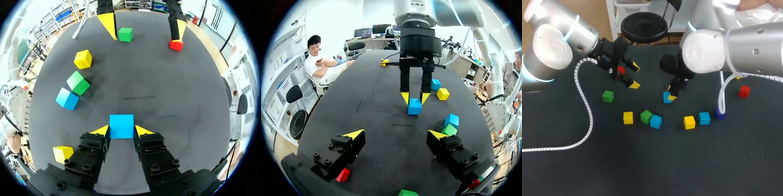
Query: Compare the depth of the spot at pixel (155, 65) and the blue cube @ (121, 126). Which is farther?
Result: spot at pixel (155, 65)
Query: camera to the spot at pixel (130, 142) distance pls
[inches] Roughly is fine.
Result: 5
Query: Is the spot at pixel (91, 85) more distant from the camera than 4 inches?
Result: Yes
